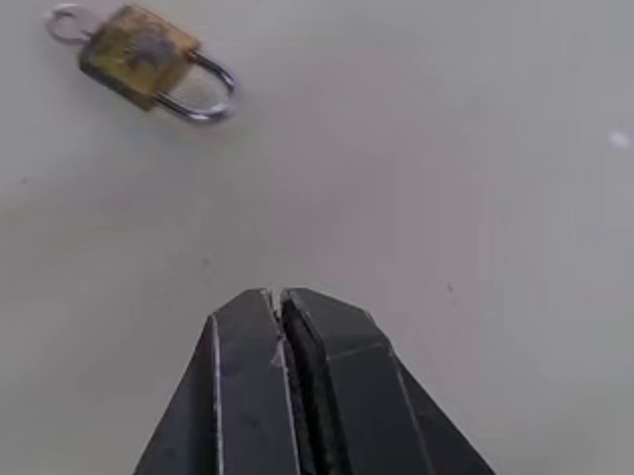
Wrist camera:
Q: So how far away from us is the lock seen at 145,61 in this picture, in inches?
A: Estimated at 8.1 in.
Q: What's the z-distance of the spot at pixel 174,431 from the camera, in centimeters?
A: Maybe 6.7 cm.
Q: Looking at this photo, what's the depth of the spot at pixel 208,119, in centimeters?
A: Around 20.5 cm.
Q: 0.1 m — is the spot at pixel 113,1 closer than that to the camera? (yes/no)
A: no
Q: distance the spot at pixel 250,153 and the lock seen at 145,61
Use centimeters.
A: approx 3.8 cm
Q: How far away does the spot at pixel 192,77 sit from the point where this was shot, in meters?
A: It's about 0.211 m away.
